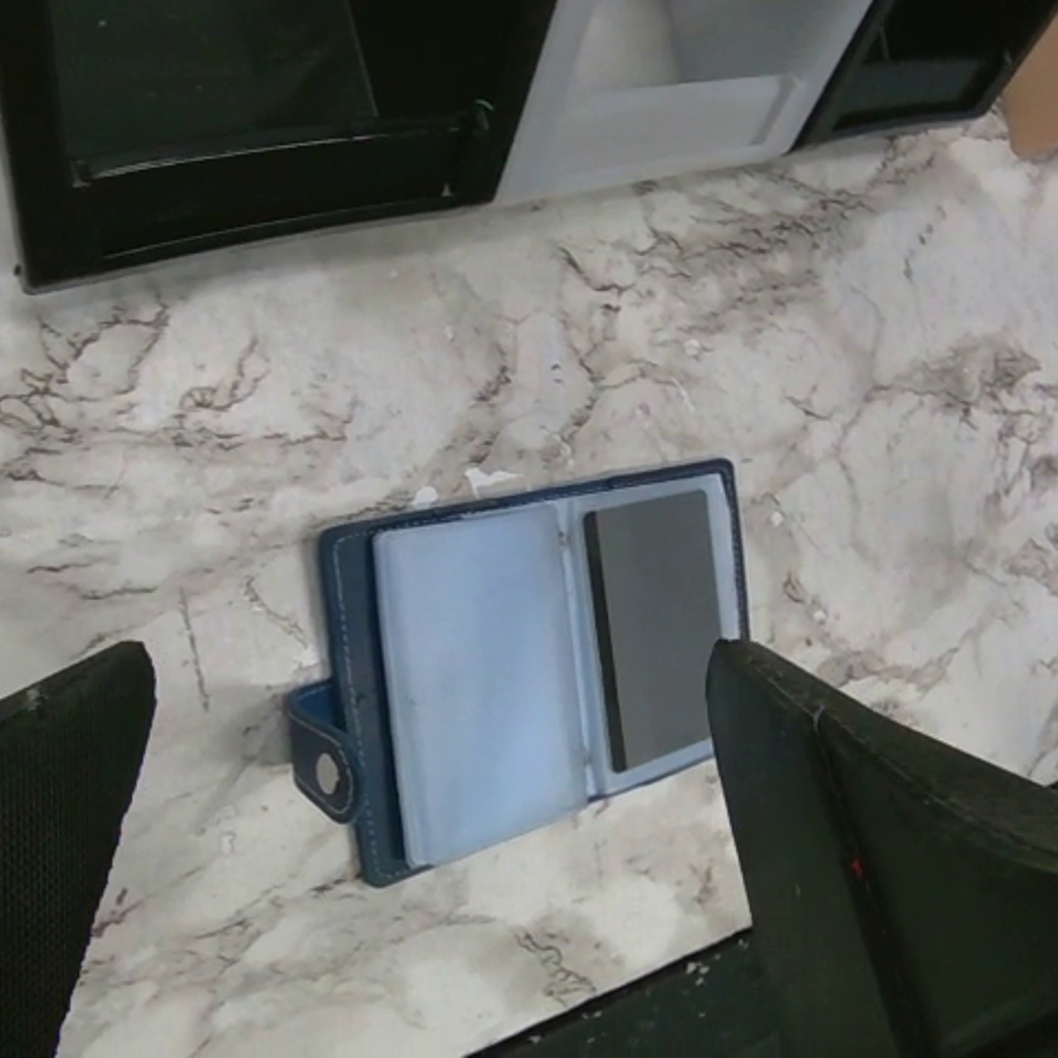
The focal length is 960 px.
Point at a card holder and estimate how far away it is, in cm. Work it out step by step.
Position in the image: (527, 611)
Edge pixels: (491, 500), (548, 821)
Apparent span = sqrt((548 - 491)^2 + (821 - 500)^2) = 326 px
Physical span ≈ 10.0 cm
Depth = focal length * physical span / apparent span = 960 * 10.0 / 326 = 29.4 cm
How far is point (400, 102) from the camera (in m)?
0.256
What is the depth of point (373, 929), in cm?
27.4
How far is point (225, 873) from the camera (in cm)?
25.0
